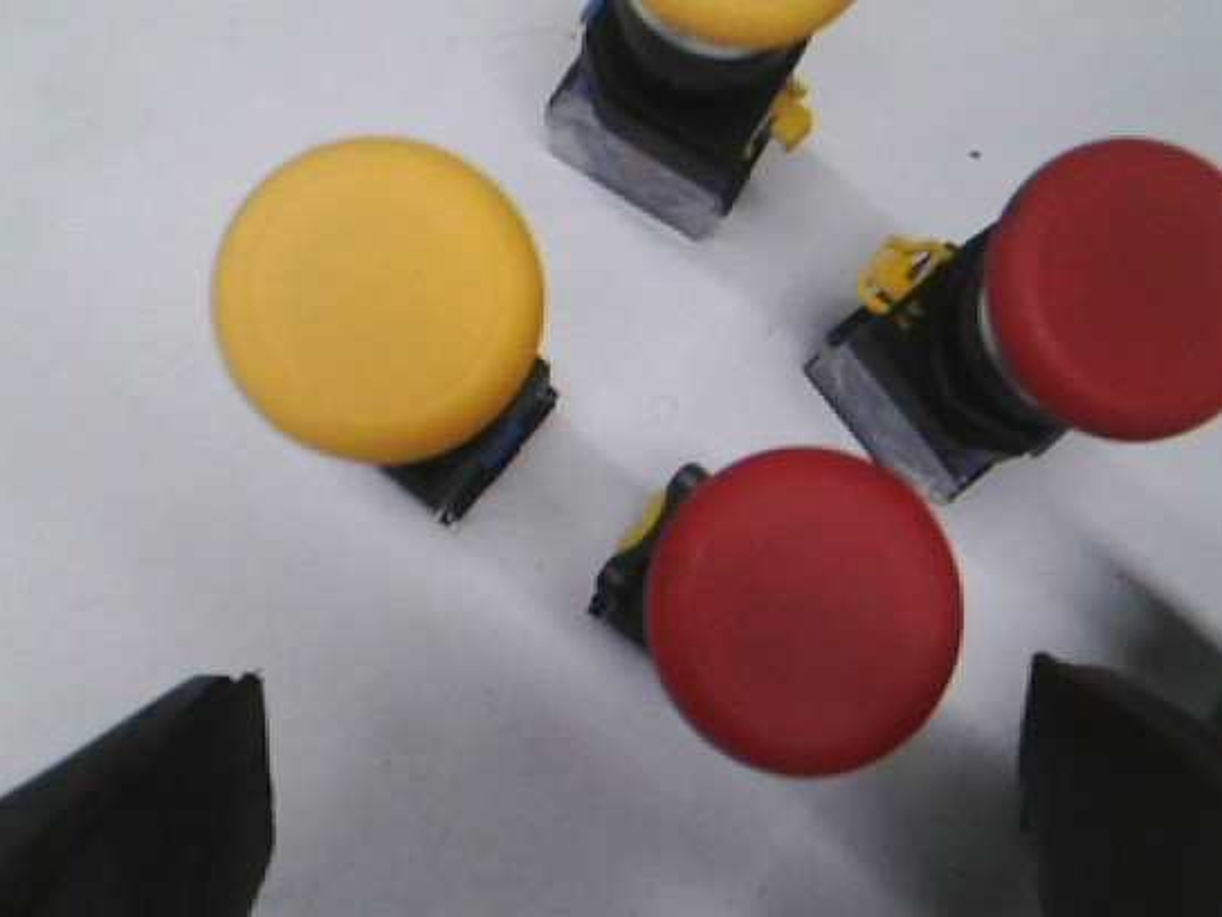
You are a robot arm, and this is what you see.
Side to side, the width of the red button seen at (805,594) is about 3.8 cm.
